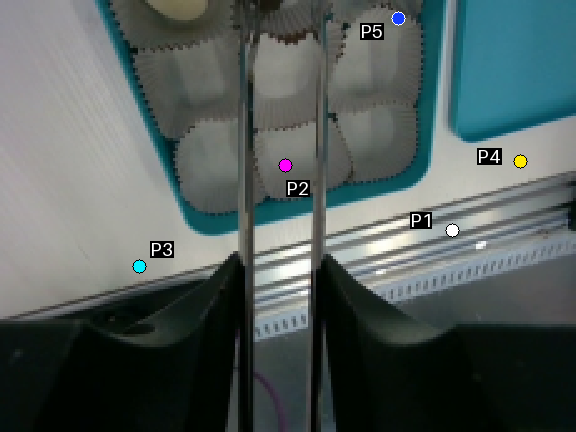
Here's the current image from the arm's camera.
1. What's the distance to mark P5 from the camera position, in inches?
around 8.9 inches
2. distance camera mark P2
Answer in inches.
around 10.7 inches
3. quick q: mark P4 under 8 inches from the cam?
no
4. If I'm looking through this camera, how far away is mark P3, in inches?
around 13.1 inches
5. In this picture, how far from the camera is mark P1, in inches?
around 15.1 inches
